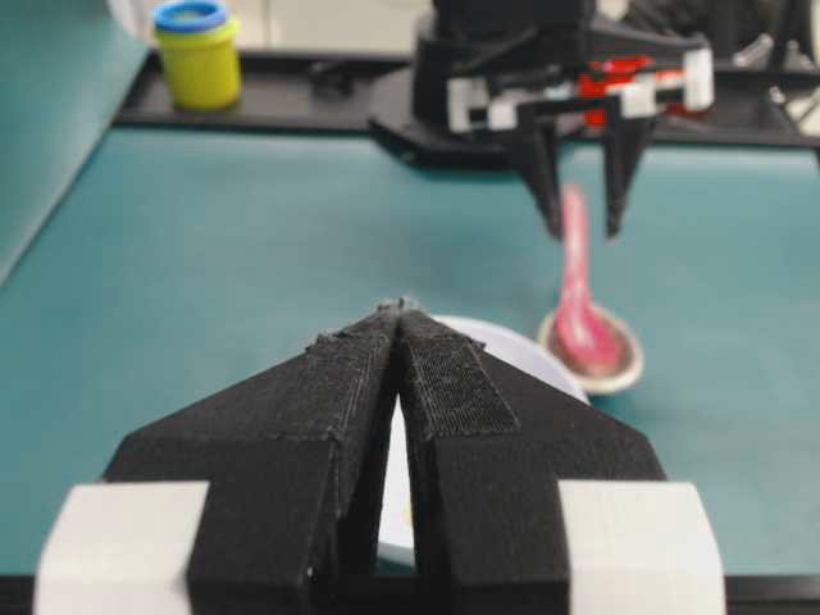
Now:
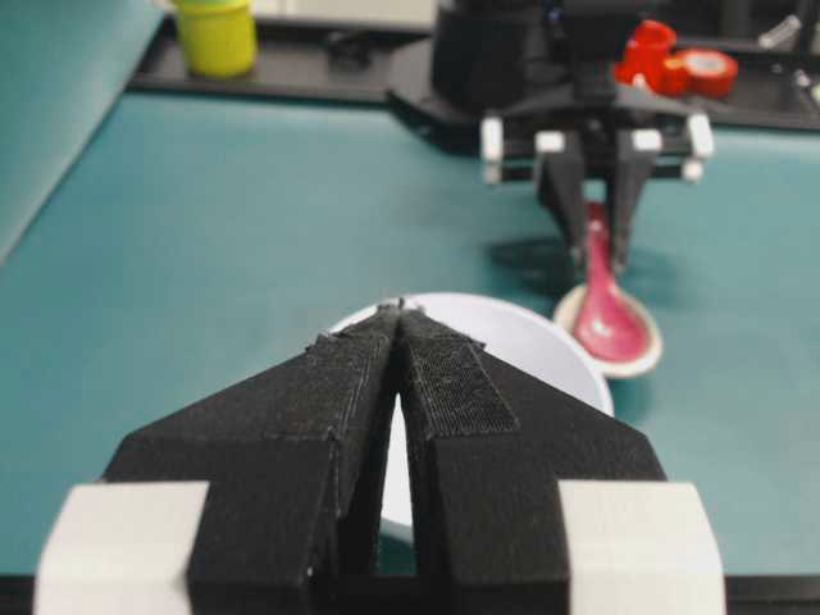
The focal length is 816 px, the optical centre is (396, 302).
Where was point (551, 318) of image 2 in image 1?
[532, 338]
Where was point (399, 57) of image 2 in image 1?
[380, 86]
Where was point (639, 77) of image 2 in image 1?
hidden
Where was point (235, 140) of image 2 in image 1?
[220, 171]
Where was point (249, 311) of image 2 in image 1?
[235, 339]
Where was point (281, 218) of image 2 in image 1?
[266, 246]
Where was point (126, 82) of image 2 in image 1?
[112, 117]
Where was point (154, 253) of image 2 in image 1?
[141, 283]
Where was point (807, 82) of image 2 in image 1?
[782, 99]
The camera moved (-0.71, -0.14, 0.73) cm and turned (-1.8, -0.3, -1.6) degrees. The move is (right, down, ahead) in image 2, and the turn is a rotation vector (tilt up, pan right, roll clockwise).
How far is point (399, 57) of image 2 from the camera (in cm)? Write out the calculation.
Match in image 1: (380, 86)
Lens distortion: small
Without the rotation = (380, 86) rotated by (1.8, 0.3, 1.6) degrees = (391, 58)
Shift in x = 391 − 399 = -8 px, too small to triangulate
Estimated depth ≈ 70.0 cm
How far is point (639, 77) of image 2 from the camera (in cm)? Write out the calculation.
Match in image 1: hidden, so can't triangulate
Estimated depth ≈ 64.4 cm
